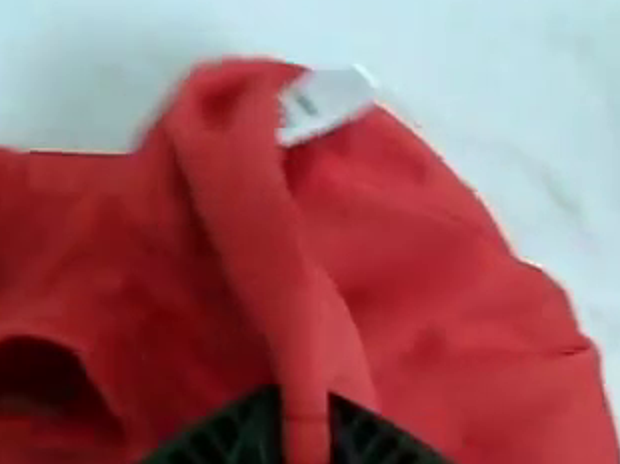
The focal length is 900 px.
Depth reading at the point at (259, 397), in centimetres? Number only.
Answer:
13.1
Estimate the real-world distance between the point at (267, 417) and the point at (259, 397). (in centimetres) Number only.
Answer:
0.7
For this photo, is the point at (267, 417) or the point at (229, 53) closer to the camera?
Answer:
point at (267, 417)
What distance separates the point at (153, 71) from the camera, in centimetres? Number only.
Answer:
19.3
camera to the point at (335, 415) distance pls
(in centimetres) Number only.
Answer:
12.8
